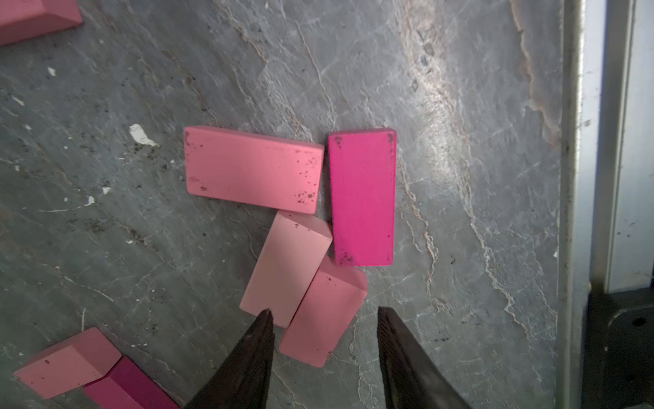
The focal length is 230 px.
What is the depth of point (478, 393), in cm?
15.7
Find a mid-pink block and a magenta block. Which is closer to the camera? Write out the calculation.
Mid-pink block: pixel (318, 329), depth ≈ 13.0 cm
Magenta block: pixel (361, 198), depth ≈ 10.2 cm
Depths: 10.2 < 13.0
Answer: magenta block
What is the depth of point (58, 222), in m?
0.133
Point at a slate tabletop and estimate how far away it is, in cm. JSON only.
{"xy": [460, 141], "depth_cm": 10.6}
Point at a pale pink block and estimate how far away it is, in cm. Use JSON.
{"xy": [286, 269], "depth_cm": 11.9}
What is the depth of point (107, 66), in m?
0.105
